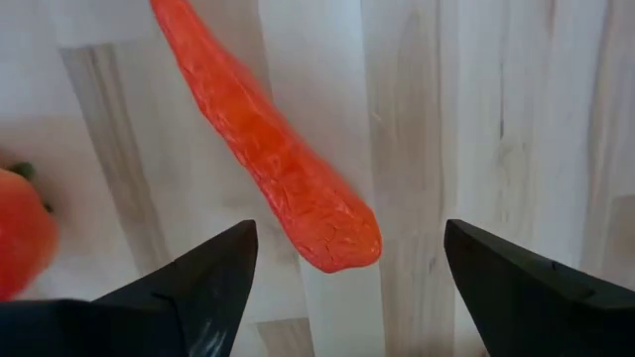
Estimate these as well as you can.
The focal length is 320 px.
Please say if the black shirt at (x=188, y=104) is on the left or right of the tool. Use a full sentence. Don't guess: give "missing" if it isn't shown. missing
How much more must the gripper move forward for its fingers to be level with the carrot at (x=268, y=158)? Use a full sentence. Don't guess: give "missing" if it isn't shown. Along the tool axis, the carrot at (x=268, y=158) sits beyond the tool tip by 1.1 inches.
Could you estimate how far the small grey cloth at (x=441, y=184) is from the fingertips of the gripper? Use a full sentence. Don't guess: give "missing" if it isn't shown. missing
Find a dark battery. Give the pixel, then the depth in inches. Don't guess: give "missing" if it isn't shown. missing
